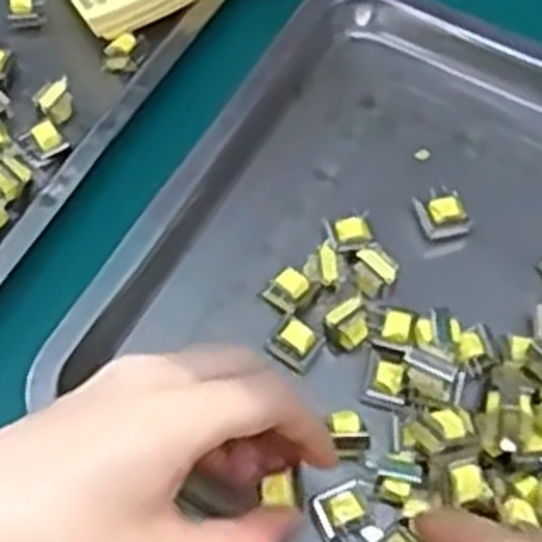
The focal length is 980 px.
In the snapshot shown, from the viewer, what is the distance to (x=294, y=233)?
0.455 meters

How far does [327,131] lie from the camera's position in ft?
1.574

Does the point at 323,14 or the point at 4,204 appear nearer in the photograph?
the point at 4,204

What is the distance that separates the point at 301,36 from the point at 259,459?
22.7 centimetres

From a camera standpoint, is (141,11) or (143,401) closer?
(143,401)

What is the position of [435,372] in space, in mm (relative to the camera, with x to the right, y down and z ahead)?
(62, 38, 389)

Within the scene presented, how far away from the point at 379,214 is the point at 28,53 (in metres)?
0.201

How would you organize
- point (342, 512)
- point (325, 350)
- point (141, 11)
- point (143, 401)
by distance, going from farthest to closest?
point (141, 11) > point (325, 350) > point (342, 512) > point (143, 401)

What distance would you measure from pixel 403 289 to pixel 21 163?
18.5cm

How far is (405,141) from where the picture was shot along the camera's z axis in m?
0.485

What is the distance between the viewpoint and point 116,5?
473mm

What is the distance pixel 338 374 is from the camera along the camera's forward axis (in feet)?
1.383

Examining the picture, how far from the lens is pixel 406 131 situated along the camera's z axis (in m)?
0.487

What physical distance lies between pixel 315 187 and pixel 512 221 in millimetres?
91

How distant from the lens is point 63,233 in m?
0.427

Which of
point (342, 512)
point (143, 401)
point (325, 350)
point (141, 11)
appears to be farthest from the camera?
point (141, 11)

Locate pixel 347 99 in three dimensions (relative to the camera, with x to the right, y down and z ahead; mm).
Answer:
(38, -85, 489)

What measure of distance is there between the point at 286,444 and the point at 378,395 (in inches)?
2.92

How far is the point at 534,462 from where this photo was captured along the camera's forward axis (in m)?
0.391

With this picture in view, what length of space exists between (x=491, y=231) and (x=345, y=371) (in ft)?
0.330

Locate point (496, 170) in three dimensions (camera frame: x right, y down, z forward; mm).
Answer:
(107, -48, 481)

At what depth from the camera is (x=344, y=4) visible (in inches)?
19.82
